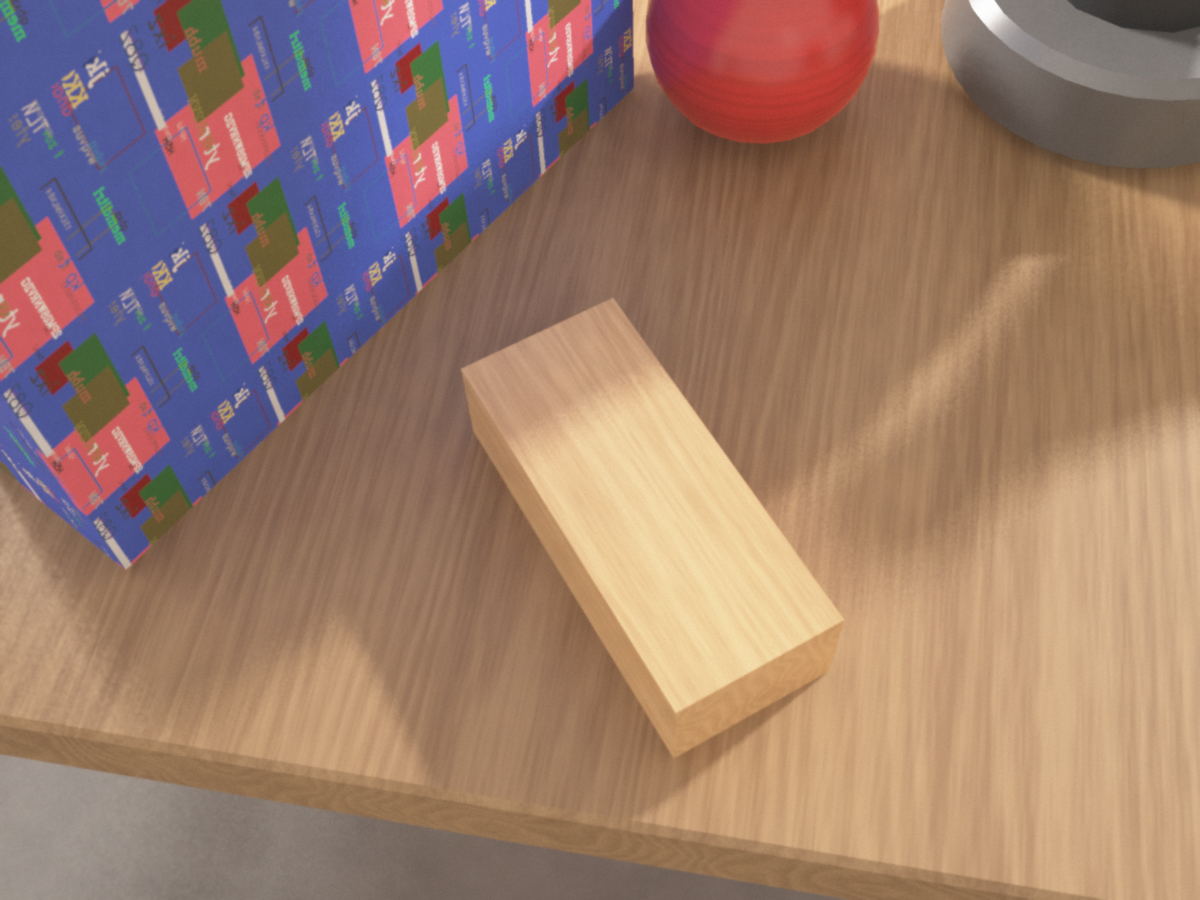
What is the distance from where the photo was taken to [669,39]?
39.0 cm

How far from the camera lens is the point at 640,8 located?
45.7cm

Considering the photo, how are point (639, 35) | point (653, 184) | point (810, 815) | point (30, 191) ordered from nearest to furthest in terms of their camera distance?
point (30, 191) → point (810, 815) → point (653, 184) → point (639, 35)

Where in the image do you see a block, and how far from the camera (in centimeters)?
(650,526), 32.5 centimeters

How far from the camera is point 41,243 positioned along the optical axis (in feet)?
0.898

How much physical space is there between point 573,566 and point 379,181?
0.356 feet

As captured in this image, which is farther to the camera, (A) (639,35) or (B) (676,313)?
(A) (639,35)

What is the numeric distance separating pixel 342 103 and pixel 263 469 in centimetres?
10.0

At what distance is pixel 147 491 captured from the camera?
0.345 m

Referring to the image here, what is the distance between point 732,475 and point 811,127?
0.125 m

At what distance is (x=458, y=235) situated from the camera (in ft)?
1.310

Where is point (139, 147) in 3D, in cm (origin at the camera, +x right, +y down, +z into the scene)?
(-9.2, -6.0, 28.1)

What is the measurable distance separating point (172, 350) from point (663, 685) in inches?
5.31

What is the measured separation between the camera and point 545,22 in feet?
1.236

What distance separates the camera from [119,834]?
1106 mm

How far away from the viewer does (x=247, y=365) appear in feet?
1.150

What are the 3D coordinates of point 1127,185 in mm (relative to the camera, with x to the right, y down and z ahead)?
(154, -77, 412)

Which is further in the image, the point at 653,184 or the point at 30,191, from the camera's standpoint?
the point at 653,184
